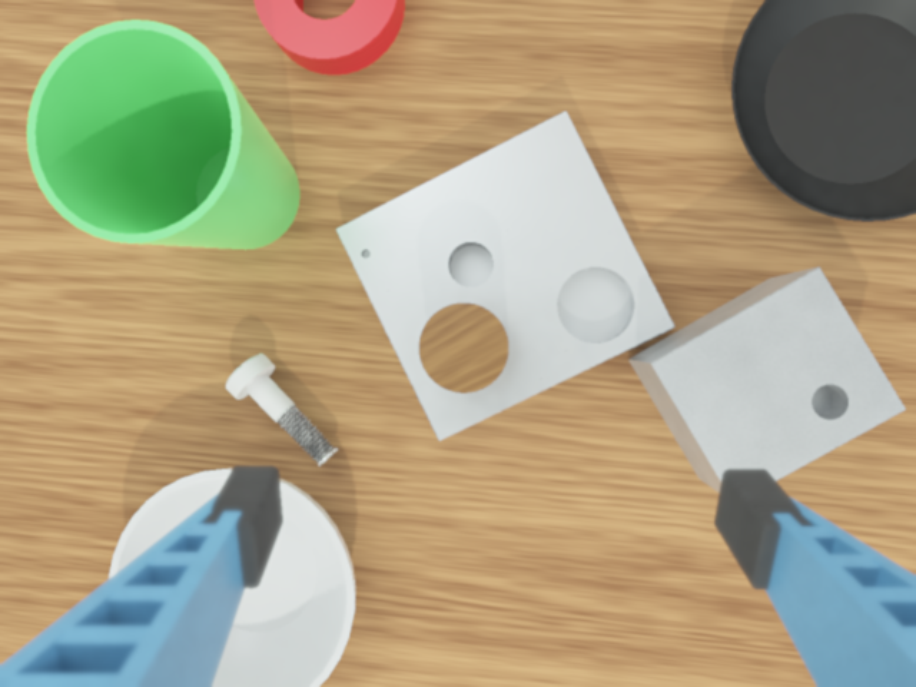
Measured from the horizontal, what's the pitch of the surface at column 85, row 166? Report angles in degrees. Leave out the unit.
83
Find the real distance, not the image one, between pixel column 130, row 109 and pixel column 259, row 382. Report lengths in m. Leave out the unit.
0.124
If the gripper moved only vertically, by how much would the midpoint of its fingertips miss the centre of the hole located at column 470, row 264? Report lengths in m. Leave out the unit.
0.062
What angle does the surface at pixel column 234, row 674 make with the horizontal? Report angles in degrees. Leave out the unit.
54
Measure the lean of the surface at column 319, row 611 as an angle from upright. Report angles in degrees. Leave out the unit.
53
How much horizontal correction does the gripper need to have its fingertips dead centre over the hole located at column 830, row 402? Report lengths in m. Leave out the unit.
0.124
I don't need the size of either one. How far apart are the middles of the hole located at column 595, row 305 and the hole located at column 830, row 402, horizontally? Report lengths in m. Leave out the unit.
0.093
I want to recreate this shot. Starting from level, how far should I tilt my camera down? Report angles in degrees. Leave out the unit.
86
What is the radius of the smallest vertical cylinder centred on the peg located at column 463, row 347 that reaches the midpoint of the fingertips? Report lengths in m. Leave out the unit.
0.029
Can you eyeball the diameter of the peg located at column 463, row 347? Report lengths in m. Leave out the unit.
0.035
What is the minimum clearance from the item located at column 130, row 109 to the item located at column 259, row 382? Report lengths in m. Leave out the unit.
0.049
